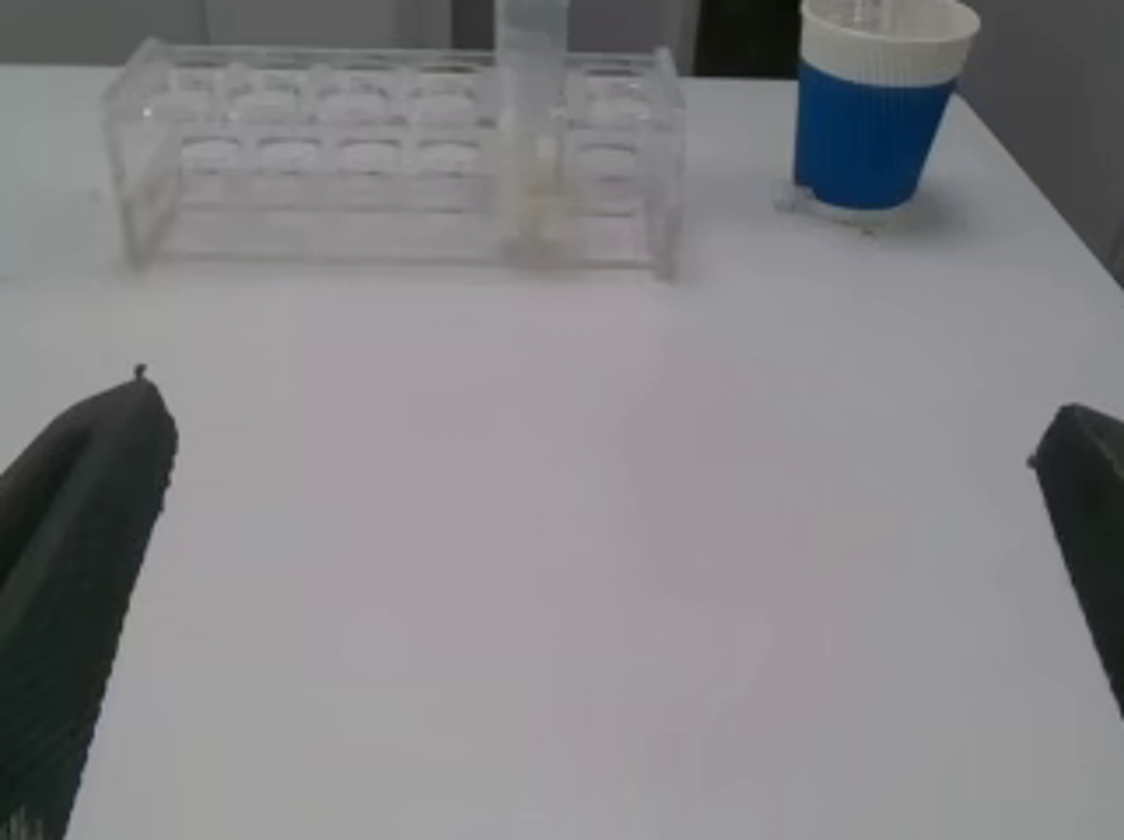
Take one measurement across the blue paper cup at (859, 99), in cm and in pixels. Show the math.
Physical size ≈ 6.4 cm
Edges: (798, 97), (945, 104)
Apparent size = √((945 - 798)² + (104 - 97)²) = 147 px
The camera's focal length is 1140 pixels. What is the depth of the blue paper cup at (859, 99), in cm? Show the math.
Depth = focal length × physical size / apparent size = 1140 × 6.4 / 147 = 49.6 cm
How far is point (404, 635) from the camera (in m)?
0.33
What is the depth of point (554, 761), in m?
0.30
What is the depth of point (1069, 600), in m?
0.35
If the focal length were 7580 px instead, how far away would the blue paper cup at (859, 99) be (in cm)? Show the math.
Depth = focal length × physical size / apparent size = 7580 × 6.4 / 147 = 330.0 cm
